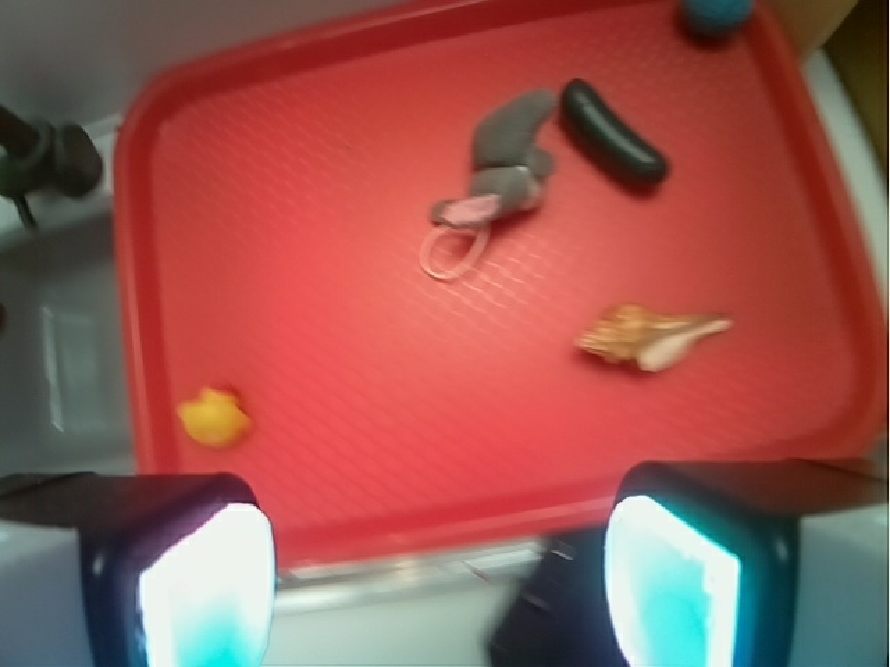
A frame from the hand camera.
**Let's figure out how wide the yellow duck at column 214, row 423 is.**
1.3 in.

